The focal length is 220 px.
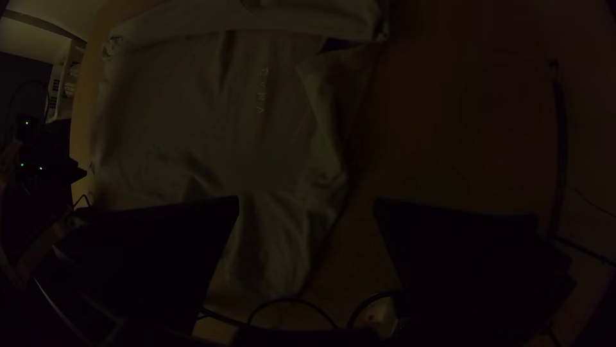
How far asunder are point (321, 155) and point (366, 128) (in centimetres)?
5.8

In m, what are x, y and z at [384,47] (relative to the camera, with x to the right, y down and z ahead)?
(0.090, -0.116, 0.229)

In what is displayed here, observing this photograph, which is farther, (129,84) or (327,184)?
(129,84)

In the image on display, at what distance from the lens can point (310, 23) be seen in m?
0.22

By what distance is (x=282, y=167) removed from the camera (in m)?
0.25

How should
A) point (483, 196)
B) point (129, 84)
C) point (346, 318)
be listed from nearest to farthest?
point (483, 196) < point (346, 318) < point (129, 84)

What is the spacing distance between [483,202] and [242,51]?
365 mm

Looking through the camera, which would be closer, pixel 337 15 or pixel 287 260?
pixel 337 15

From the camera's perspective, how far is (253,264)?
0.25 m

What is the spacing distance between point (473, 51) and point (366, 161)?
0.679 feet

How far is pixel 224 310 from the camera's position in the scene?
0.27 metres

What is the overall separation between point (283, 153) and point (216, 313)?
305 mm

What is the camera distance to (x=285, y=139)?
25.0 centimetres

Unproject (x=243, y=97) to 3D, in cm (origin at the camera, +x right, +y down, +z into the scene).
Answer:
(-7.9, -6.1, 26.2)

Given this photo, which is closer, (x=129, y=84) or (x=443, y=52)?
(x=443, y=52)

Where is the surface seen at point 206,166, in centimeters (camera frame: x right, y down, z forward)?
(-13.4, 2.7, 27.2)

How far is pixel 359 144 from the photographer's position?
0.768ft

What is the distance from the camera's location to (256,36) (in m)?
0.26

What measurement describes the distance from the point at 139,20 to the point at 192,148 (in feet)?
1.13

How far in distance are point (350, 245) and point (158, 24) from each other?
1.528 ft

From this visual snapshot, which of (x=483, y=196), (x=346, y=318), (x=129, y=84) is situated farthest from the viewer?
(x=129, y=84)

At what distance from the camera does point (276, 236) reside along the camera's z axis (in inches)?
9.80

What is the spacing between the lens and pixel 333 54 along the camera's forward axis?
0.22m
